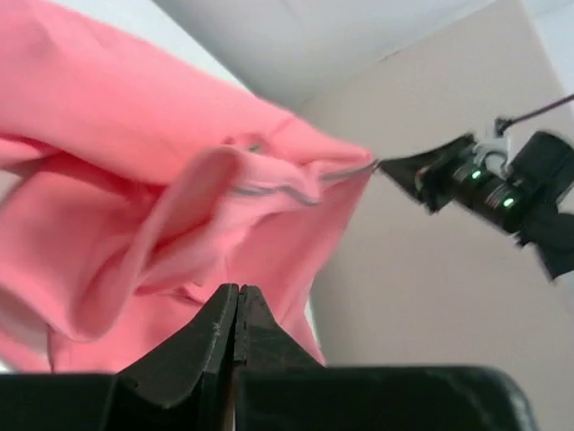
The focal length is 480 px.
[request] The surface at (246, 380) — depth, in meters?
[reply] About 0.034 meters.
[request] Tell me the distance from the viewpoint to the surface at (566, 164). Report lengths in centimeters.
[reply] About 54.1 centimeters.
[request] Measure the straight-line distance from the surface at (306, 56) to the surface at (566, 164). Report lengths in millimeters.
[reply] About 623 millimeters.
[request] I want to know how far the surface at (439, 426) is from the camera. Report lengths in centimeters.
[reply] About 3.1 centimeters.
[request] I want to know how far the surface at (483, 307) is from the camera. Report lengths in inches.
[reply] About 34.1 inches.
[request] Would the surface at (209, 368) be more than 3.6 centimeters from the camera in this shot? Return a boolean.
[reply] True
